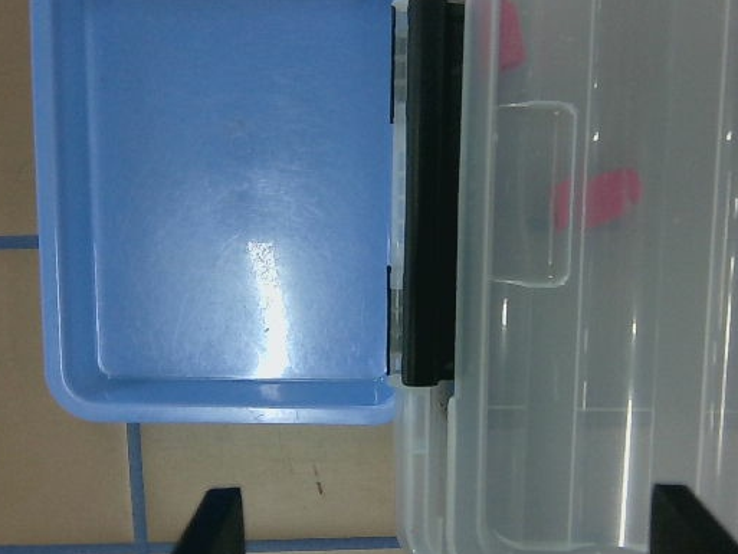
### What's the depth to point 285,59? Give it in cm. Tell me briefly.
Depth: 46.9 cm.

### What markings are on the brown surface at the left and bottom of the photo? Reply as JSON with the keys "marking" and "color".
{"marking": "straight lines", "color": "blue"}

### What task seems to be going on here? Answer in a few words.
Handling a clear plastic container

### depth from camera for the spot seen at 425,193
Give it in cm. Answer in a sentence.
The camera is 30.5 cm from the spot seen at 425,193.

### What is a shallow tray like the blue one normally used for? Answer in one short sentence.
It is used for holding or carrying small items.

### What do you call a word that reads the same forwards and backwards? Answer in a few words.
A palindrome

